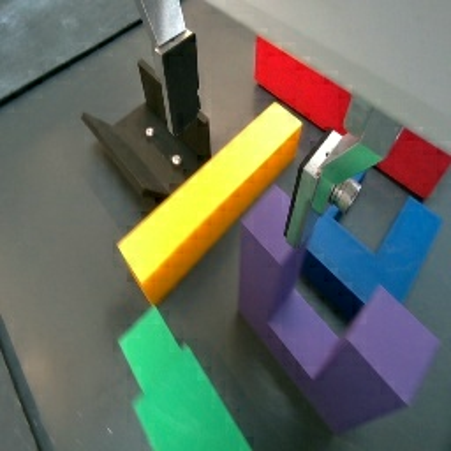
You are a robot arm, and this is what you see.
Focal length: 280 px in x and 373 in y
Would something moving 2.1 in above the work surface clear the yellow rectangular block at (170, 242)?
Yep.
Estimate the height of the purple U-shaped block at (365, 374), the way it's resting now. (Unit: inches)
3.9 in.
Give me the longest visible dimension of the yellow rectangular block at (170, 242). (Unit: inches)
7.7 in.
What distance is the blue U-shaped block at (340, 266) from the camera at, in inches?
8.6 in.
